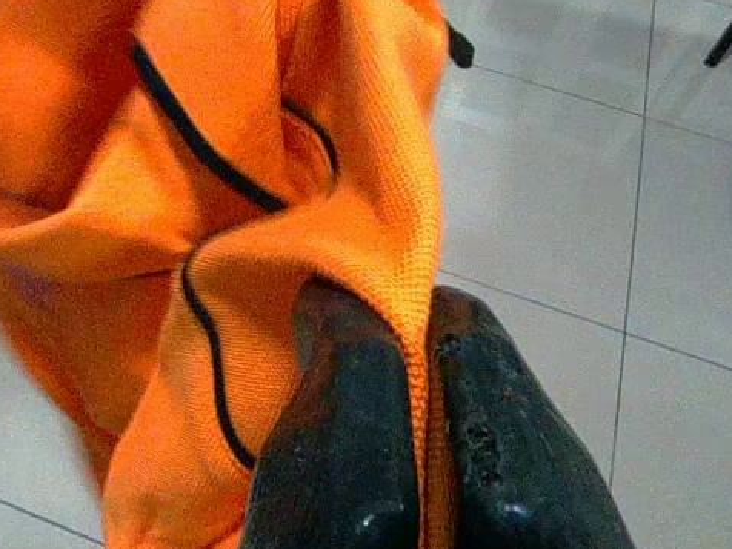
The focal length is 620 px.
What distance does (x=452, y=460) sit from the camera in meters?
0.06

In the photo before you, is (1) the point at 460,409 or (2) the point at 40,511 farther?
(2) the point at 40,511

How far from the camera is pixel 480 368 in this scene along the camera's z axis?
70 mm

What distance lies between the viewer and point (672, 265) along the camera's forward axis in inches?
38.90

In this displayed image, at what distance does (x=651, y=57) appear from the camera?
1.25 metres

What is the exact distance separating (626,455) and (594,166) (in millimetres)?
495

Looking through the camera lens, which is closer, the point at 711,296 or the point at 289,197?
the point at 289,197

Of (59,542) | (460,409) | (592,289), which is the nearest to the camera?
(460,409)

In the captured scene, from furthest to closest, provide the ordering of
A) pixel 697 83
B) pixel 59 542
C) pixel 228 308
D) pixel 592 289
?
1. pixel 697 83
2. pixel 592 289
3. pixel 59 542
4. pixel 228 308

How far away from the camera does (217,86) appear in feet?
0.40

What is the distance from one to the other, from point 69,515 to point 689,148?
3.768 feet

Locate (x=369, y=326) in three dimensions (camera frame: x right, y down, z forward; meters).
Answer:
(0.000, 0.006, 0.074)

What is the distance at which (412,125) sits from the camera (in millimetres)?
95

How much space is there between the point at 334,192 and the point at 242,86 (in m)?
0.03

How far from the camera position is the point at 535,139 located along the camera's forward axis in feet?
3.61

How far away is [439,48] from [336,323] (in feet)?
0.26

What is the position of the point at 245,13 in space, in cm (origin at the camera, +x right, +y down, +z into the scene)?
(-2.3, -4.9, 11.4)

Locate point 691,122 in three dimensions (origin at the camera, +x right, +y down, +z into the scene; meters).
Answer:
(0.610, -0.286, 1.153)

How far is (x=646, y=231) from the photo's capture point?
40.01 inches

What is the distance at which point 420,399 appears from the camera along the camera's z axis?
0.07 meters

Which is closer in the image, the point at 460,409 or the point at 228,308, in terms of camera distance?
the point at 460,409

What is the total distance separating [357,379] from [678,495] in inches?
35.47

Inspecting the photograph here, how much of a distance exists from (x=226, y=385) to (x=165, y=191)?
46 millimetres
